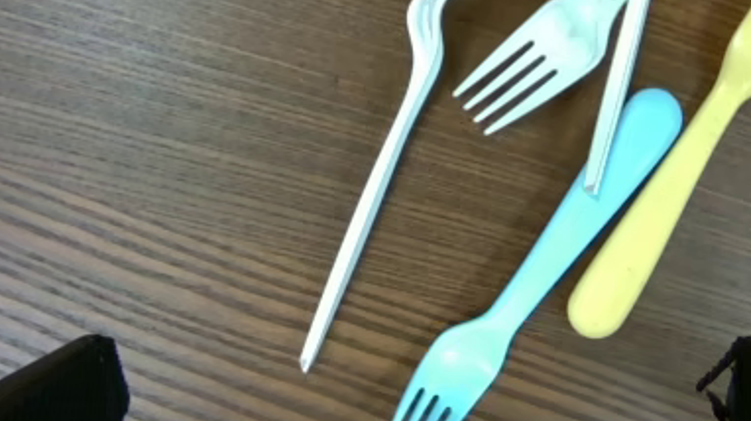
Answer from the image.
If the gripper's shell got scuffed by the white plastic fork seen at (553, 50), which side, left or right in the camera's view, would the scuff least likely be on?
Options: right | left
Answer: left
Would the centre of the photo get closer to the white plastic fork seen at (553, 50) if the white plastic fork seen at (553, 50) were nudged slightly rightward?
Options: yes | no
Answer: no
